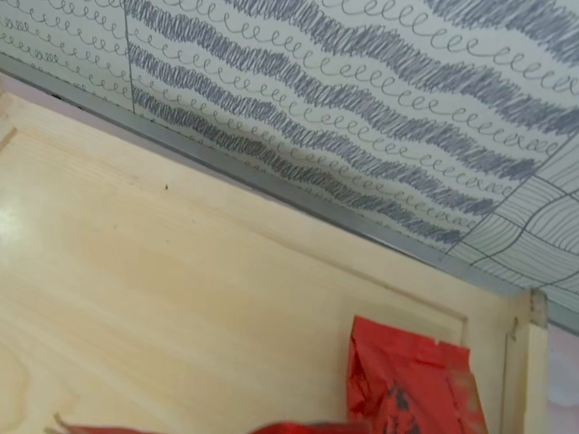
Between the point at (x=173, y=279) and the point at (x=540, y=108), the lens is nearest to the point at (x=173, y=279).
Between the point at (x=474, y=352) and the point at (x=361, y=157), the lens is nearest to the point at (x=474, y=352).
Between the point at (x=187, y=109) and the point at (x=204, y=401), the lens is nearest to the point at (x=204, y=401).
